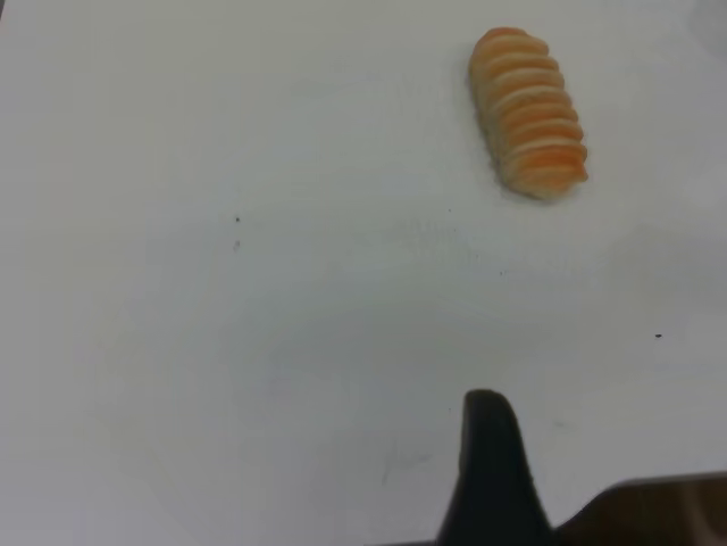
Question: Is the striped orange bread's width bigger than 36 millimetres? Reply YES or NO.
Answer: YES

Question: What's the depth of the striped orange bread in this frame? [mm] Digits only.
Answer: 487

